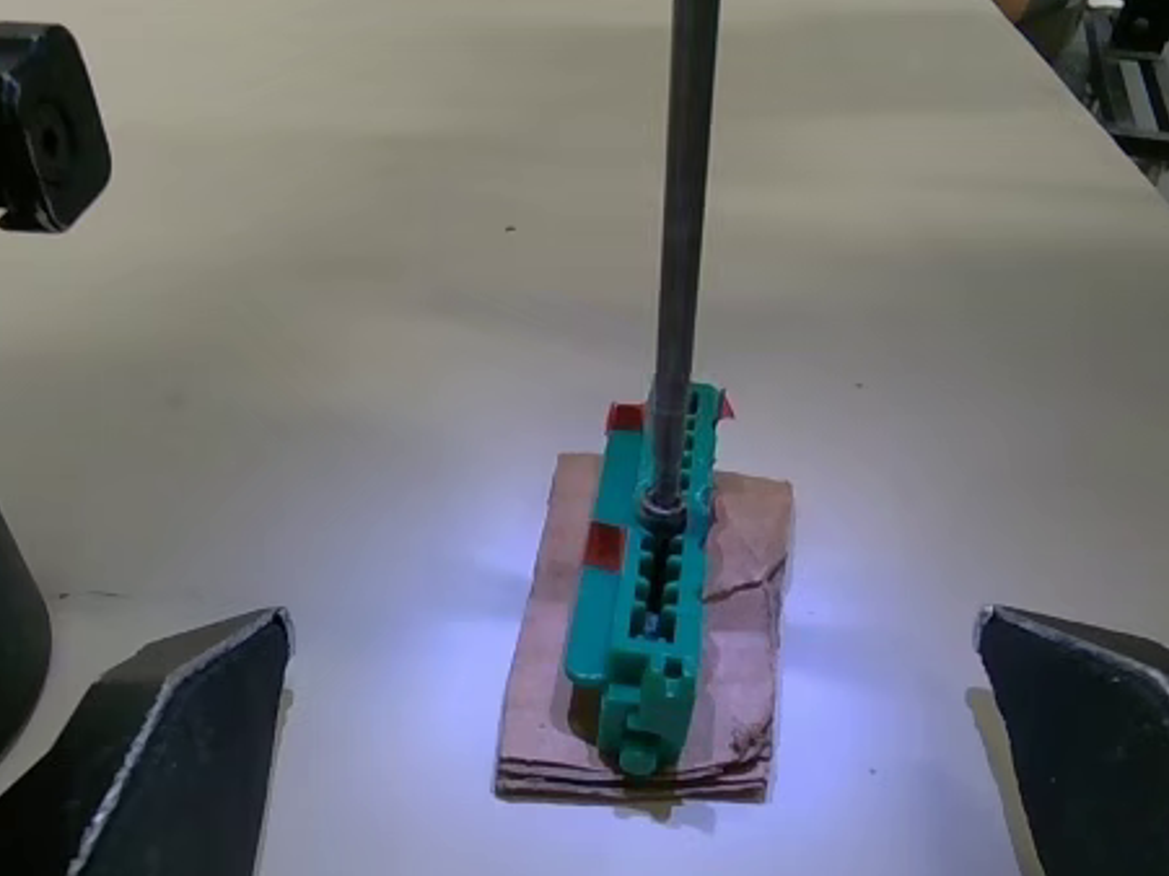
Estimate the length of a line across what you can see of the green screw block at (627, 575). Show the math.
True size ≈ 1.1 cm
Edge pixels: (582, 571), (703, 584)
Apparent size = √((703 − 582)² + (584 − 571)²) = 122 px
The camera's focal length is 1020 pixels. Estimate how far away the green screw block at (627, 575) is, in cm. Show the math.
Distance = focal length × true size / apparent size = 1020 × 1.1 / 122 = 9.2 cm
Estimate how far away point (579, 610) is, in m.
0.093
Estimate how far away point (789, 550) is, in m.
0.118
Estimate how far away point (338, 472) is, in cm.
13.2
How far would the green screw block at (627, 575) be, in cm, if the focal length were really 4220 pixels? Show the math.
Distance = focal length × true size / apparent size = 4220 × 1.1 / 122 = 38.0 cm
